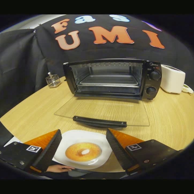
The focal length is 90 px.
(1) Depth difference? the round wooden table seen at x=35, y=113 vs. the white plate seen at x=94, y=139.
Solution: 12.2 centimeters
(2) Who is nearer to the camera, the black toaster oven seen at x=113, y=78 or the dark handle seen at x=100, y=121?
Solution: the dark handle
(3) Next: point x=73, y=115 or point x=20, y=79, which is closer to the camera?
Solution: point x=73, y=115
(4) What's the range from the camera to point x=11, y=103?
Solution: 56.9 centimeters
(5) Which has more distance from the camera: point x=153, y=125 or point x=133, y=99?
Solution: point x=133, y=99
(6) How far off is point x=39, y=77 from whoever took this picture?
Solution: 86.5 centimeters
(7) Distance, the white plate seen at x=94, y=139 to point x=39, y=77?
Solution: 102.6 centimeters
